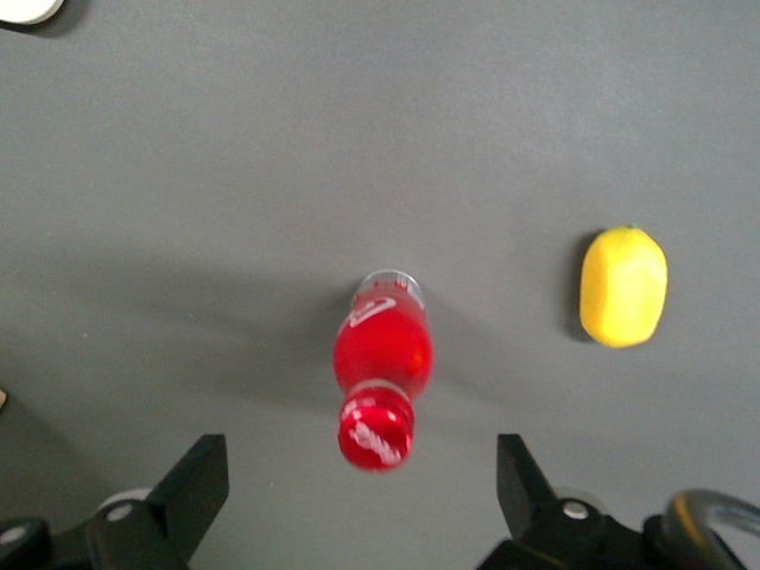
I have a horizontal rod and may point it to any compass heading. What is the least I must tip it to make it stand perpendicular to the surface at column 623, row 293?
75 deg
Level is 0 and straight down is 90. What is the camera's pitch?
77 deg
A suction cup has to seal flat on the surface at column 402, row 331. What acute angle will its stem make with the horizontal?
17 deg
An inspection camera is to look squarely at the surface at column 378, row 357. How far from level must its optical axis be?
25 deg
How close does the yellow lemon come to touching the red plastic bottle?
11.1cm
